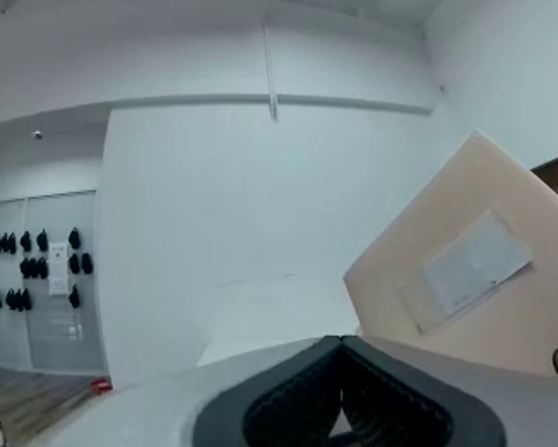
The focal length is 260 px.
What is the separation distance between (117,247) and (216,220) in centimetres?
57.1

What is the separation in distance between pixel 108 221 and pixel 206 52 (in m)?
1.258

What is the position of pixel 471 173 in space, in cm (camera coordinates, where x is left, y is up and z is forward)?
(-16.7, 4.3, 18.3)

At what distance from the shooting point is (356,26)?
5.949 feet

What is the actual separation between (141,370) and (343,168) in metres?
1.637

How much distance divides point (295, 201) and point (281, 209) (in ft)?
0.317

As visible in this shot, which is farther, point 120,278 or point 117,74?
point 117,74

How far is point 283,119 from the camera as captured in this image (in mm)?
1616

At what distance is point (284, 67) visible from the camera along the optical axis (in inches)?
64.66

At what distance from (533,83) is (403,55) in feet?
3.682

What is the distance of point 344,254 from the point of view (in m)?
1.466

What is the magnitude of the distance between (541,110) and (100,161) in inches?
114.58

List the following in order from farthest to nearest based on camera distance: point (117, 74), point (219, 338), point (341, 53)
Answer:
point (341, 53) > point (117, 74) > point (219, 338)

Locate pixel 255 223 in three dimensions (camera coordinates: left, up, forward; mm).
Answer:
(130, 0, 1461)

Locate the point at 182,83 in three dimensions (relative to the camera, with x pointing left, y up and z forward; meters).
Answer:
(0.653, 0.886, 1.546)

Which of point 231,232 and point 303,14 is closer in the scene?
point 231,232

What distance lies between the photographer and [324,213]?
1508mm

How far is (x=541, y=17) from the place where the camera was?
2.661 feet

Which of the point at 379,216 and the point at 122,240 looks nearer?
the point at 122,240

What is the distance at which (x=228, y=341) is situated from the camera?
1.319 meters

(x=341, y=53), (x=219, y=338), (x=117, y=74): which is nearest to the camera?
(x=219, y=338)

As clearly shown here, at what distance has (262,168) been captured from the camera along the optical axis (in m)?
1.532

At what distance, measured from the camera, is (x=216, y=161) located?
151.6cm
